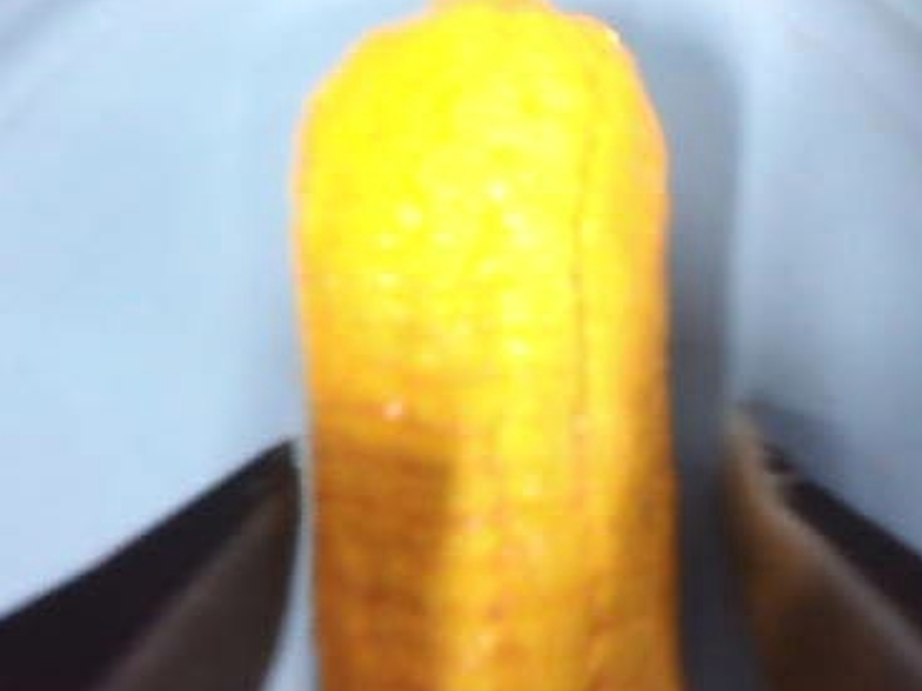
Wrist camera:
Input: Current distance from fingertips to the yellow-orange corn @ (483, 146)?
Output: Looks like 4.2 centimeters.
